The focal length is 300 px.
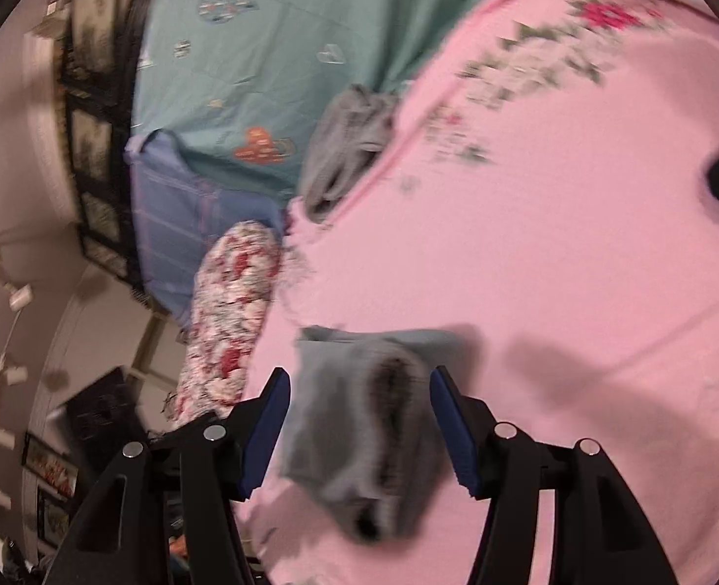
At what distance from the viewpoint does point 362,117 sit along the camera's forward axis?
1.407 feet

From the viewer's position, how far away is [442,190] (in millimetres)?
284

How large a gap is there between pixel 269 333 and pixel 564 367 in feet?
2.108

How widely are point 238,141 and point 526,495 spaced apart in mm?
855

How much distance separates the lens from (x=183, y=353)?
237.1cm

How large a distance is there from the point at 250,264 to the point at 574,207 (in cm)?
79.8

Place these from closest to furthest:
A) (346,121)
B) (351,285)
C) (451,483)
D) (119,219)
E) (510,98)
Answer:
(451,483), (510,98), (351,285), (346,121), (119,219)

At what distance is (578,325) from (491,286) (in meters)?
0.072

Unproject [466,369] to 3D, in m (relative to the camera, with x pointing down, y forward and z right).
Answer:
(0.047, 0.174, 0.066)

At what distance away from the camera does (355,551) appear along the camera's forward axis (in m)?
0.148

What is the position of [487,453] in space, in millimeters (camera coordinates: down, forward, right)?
(43, 68, 35)

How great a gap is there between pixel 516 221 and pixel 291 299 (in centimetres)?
50.1

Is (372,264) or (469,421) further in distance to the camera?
(372,264)

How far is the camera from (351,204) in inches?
19.54

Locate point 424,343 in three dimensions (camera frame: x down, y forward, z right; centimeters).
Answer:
(3.2, 18.4, 4.1)

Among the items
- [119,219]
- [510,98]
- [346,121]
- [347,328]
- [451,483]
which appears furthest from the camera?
[119,219]

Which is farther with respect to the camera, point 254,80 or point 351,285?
point 254,80

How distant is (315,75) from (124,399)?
0.646 meters

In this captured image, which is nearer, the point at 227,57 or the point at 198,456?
the point at 198,456

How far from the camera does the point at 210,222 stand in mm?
981

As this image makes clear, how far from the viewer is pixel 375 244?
372 millimetres

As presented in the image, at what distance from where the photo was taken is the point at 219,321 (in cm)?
77.1

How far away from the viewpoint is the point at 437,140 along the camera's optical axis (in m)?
0.329
